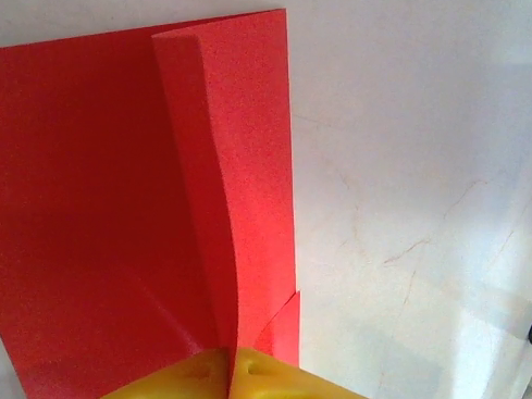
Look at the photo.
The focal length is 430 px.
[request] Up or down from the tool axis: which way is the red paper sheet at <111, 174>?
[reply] Up
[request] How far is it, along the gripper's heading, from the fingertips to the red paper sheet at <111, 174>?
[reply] 2.7 centimetres
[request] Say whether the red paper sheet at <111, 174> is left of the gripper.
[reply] Yes
